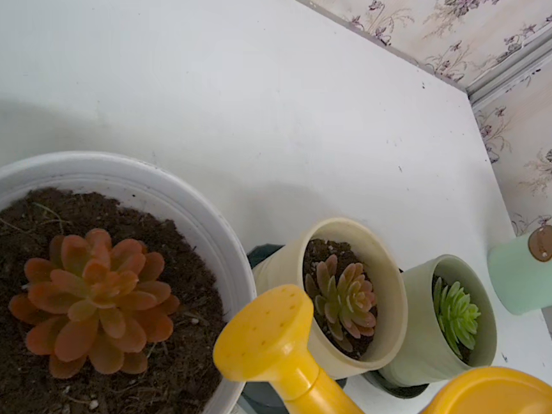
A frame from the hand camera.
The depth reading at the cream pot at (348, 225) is 13 inches.
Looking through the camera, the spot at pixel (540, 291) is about 22 inches away.
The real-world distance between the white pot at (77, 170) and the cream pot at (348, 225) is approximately 7 inches.
